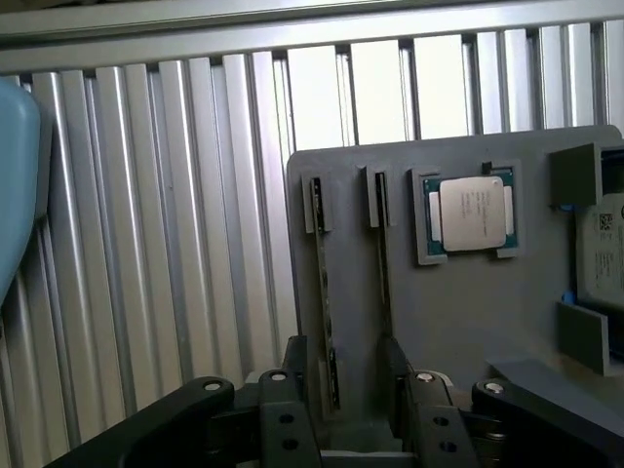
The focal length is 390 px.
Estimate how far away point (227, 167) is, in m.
0.244
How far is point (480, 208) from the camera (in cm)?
22.3
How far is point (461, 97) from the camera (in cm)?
24.0
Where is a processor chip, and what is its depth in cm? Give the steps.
Location: (475, 223)
Edge pixels: (472, 178), (476, 249)
Span in the image = √((476 − 472)² + (249 − 178)²) = 71 px
Physical span ≈ 4.2 cm
Distance from the camera = focal length × physical span ÷ span in the image = 390 × 4.2 ÷ 71 = 23.1 cm
